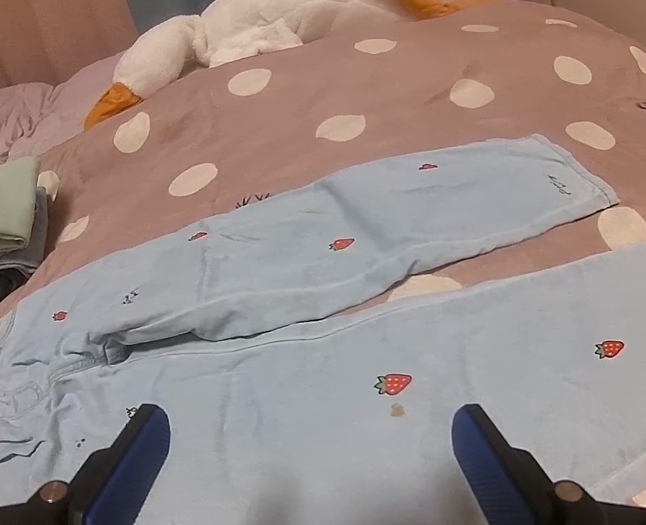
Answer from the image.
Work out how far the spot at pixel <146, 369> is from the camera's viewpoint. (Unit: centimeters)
The depth is 26.7 cm.

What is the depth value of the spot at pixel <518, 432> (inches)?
I'd say 7.0 in.

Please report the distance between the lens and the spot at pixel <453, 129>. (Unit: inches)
The spot at pixel <453, 129> sits about 17.5 in away.

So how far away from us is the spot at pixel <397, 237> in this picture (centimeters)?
It's about 30.6 cm away.

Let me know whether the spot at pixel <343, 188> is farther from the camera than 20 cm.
yes

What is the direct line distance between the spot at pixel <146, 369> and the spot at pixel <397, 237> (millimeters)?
It comes to 216 mm.

